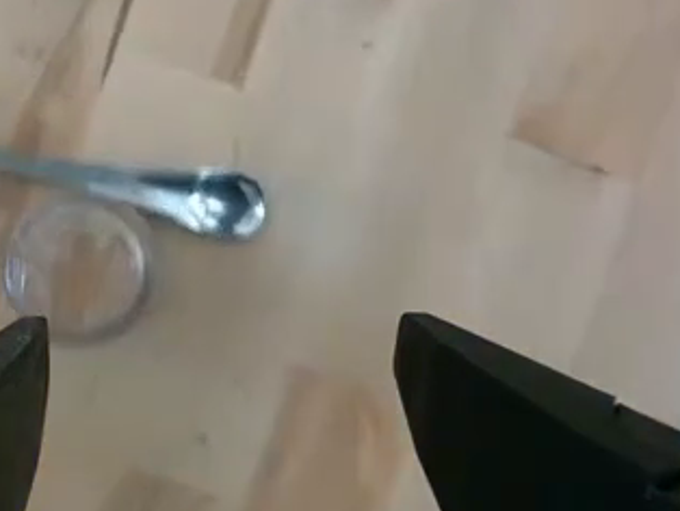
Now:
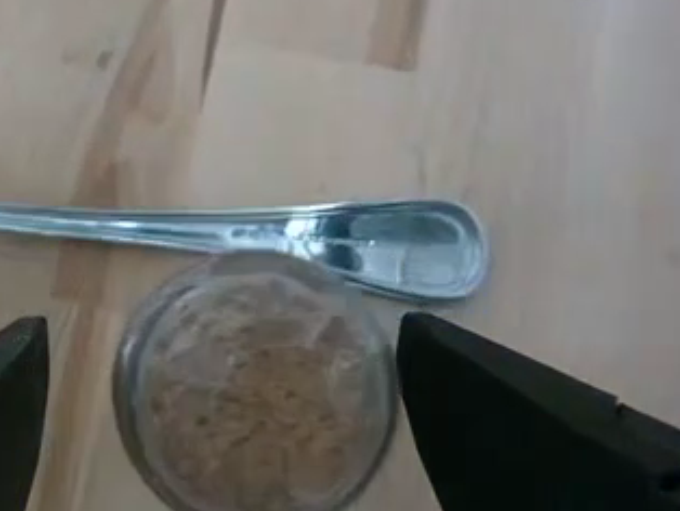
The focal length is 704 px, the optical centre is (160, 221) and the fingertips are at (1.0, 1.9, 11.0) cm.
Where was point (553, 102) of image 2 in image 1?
[329, 118]
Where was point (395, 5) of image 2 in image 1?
[237, 39]
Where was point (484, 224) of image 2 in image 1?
[267, 192]
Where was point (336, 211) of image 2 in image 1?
[174, 173]
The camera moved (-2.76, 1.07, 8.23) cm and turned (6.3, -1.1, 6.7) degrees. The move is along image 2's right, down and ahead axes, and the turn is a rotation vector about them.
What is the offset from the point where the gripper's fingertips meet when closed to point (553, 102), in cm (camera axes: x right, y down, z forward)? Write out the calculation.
In image 1: (329, 118)
Lens distortion: small
Without the rotation = (329, 118) rotated by (-6.3, 1.1, -6.7) degrees = (333, 176)
Disparity in x = 333 - 553 = -220 px
Pixels from centre = 333 - 160 = 173 px
Depth = (focal length * move right - pixels from centre * move ahead) / disparity = (704 * (-2.76) - 173 * 8.23) / (-220) = (-1943.04 - 1423.79) / (-220) = -3366.83 / (-220) = 15.3 cm
Right of the camera = (x - centre x) * depth / focal length = (553 - 160) * 15.3 / 704 = 8.5 cm
Down from the camera = (y - centre y) * depth / focal length = (102 - 221) * 15.3 / 704 = -2.6 cm
From the fingertips = (right, down, depth) - fingertips = (8.5, -2.6, 15.3) - (1.0, 1.9, 11.0) = (7.5, -4.5, 4.3) cm
Between the fingers? no
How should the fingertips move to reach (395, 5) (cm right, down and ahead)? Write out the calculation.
In image 1: (237, 39)
Lens distortion: small
Without the rotation = (237, 39) rotated by (-6.3, 1.1, -6.7) degrees = (232, 111)
Disparity in x = 232 - 395 = -163 px
Pixels from centre = 232 - 160 = 72 px
Depth = (focal length * move right - pixels from centre * move ahead) / disparity = (704 * (-2.76) - 72 * 8.23) / (-163) = (-1943.04 - 592.56) / (-163) = -2535.6 / (-163) = 15.6 cm
Right of the camera = (x - centre x) * depth / focal length = (395 - 160) * 15.6 / 704 = 5.2 cm
Down from the camera = (y - centre y) * depth / focal length = (5 - 221) * 15.6 / 704 = -4.8 cm
From the fingertips = (right, down, depth) - fingertips = (5.2, -4.8, 15.6) - (1.0, 1.9, 11.0) = (4.2, -6.7, 4.6) cm
Between the fingers? no
